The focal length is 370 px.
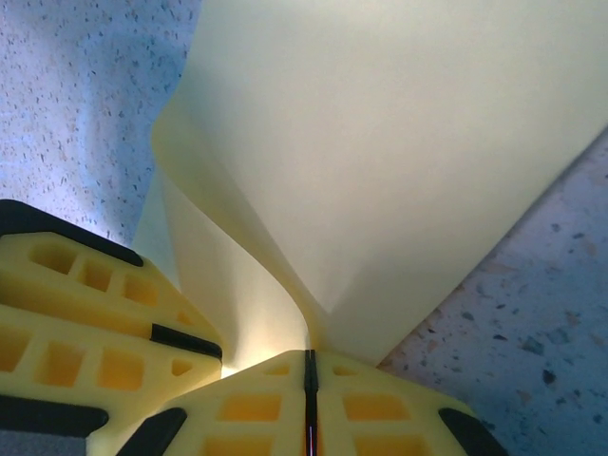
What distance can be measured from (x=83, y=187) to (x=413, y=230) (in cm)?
15.6

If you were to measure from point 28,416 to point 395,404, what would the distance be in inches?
2.52

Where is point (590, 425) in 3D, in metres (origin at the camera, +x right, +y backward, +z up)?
(0.047, -0.061, -0.032)

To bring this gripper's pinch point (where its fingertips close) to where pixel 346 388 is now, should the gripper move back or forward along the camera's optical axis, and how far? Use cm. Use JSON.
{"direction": "back", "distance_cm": 2.3}

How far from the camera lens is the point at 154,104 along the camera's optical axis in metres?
0.121

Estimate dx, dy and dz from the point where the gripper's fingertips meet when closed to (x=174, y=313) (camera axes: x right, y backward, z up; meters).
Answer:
(-0.039, -0.012, 0.012)

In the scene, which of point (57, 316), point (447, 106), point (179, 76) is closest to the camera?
point (447, 106)

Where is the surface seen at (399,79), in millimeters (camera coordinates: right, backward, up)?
(18, -70, 29)

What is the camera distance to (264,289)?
0.101m

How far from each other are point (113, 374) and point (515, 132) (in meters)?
0.093

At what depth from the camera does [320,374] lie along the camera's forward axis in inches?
2.95

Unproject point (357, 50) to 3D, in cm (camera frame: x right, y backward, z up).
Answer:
(1.1, -7.4, 3.6)

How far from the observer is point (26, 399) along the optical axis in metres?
0.065

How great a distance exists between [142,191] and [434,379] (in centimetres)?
11.4

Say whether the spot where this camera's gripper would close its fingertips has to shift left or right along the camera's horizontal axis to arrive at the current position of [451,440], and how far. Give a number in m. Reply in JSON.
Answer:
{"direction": "right", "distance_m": 0.020}

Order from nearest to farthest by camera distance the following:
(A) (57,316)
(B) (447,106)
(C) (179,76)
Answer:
(B) (447,106)
(A) (57,316)
(C) (179,76)

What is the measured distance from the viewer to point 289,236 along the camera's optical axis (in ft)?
0.307

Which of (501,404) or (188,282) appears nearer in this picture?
(501,404)

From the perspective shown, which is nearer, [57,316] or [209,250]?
[57,316]

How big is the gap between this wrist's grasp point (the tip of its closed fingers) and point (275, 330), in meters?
0.015

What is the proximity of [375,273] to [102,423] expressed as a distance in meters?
0.061

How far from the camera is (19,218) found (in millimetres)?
96

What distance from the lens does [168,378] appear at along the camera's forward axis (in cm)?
8.5

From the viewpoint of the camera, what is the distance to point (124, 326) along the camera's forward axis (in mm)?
94

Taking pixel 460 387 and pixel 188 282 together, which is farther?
pixel 188 282

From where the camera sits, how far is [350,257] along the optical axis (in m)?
0.084

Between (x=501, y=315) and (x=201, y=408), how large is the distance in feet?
0.181
